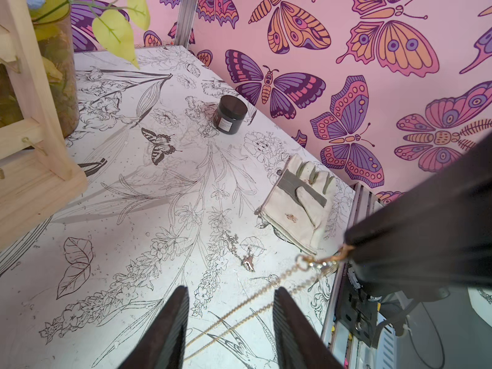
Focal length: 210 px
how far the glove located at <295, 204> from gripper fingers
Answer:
38.4 centimetres.
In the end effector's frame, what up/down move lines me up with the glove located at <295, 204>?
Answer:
15.9 centimetres down.
